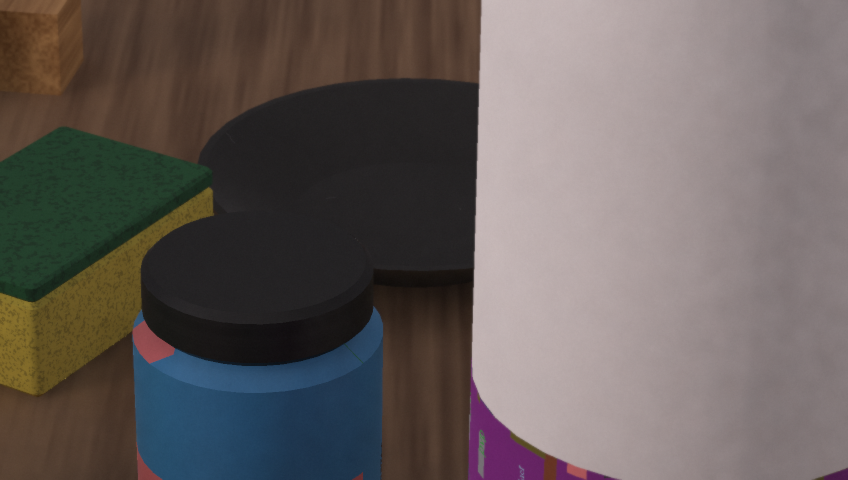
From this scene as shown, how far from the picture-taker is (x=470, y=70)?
105.4 cm

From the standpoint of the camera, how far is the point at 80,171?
2.899 ft

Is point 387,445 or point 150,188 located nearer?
point 387,445

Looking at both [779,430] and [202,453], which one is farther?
[202,453]

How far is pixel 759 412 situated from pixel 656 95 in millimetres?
66

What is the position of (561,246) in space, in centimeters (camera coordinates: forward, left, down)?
(49.9, -2.5, 0.1)

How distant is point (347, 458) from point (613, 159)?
23.4 centimetres

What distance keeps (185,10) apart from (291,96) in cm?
13.9

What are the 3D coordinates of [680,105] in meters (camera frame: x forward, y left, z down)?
(0.475, -0.044, -0.023)

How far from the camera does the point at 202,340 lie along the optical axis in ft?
2.230

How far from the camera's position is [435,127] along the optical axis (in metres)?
0.982

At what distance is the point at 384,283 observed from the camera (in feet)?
2.948

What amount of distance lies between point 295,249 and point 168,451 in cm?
6.1

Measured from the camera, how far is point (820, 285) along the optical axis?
19.45 inches

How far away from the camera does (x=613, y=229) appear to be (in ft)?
1.610

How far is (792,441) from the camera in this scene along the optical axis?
20.00 inches

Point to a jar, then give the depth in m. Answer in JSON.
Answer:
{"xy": [258, 352], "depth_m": 0.678}

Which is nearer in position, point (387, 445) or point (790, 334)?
point (790, 334)
